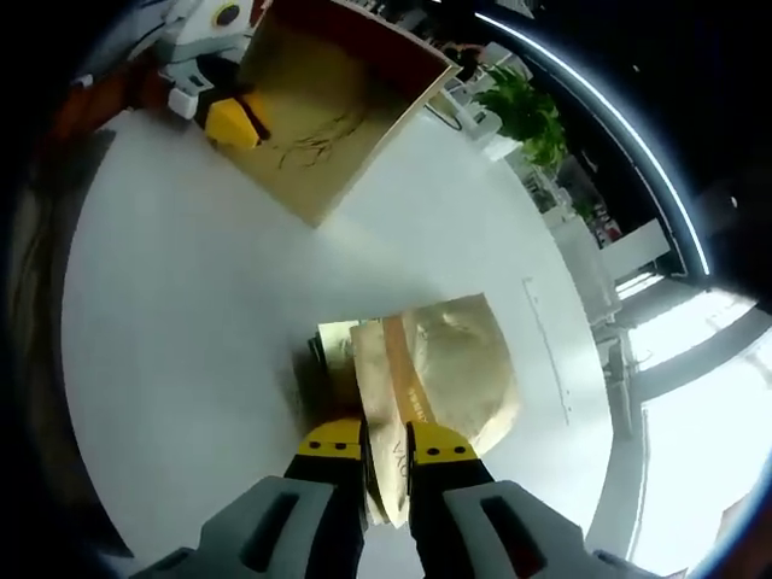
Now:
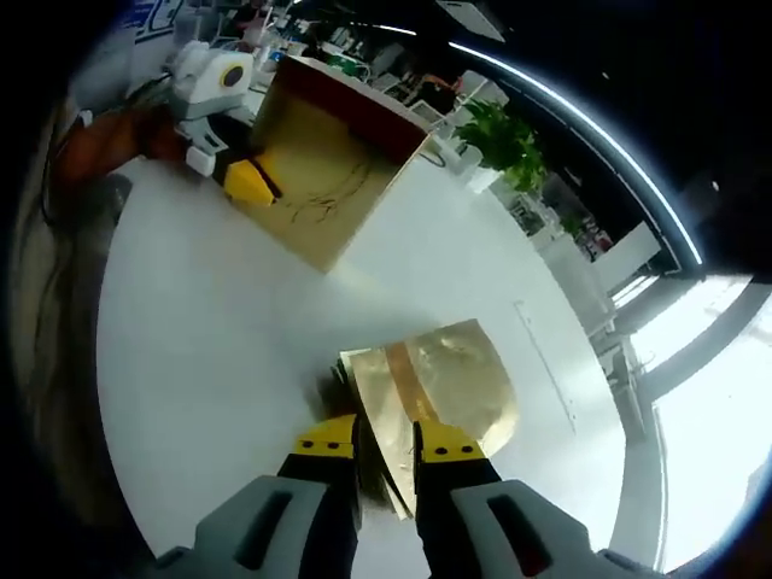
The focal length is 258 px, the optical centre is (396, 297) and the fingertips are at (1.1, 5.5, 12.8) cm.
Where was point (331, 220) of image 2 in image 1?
[323, 164]
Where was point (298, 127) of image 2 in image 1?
[291, 59]
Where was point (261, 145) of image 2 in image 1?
[249, 82]
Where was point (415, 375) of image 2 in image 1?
[410, 355]
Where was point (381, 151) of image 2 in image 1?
[387, 84]
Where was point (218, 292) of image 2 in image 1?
[189, 247]
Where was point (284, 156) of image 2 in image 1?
[274, 93]
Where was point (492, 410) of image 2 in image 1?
[492, 400]
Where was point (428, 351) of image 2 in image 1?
[427, 328]
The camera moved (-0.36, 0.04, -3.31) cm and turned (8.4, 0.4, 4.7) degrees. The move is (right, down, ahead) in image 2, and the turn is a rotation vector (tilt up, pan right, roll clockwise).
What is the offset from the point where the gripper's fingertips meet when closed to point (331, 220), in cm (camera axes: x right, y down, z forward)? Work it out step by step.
In image 1: (323, 164)
Lens distortion: too large to triangulate
Depth by eye: about 18.9 cm
Right of the camera: about -5.1 cm
Down from the camera: about -6.0 cm
Offset = (right, down, depth) - fingertips = (-5.1, -6.0, 18.9) - (1.1, 5.5, 12.8) = (-6.2, -11.5, 6.1) cm
Would the fingertips close on that exact spot? no
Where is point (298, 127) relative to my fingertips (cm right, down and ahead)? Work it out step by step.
In image 1: (291, 59)
Lens distortion: too large to triangulate
Depth by eye: about 14.3 cm
Right of the camera: about -6.9 cm
Down from the camera: about -12.0 cm
Offset = (right, down, depth) - fingertips = (-6.9, -12.0, 14.3) - (1.1, 5.5, 12.8) = (-8.0, -17.5, 1.5) cm
Would the fingertips close on that exact spot? no
